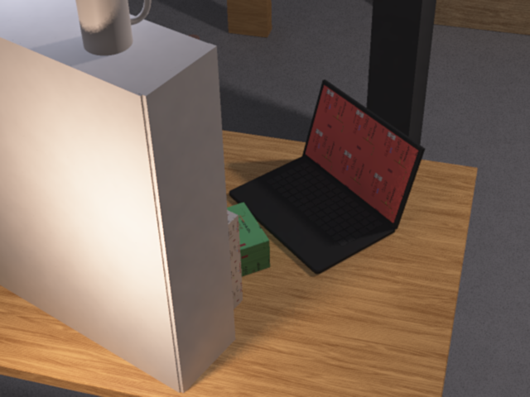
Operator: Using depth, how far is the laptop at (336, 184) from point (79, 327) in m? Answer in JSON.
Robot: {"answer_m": 0.65}
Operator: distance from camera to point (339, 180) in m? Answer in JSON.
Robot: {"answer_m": 2.02}
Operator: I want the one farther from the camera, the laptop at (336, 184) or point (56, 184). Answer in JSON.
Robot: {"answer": "laptop at (336, 184)"}
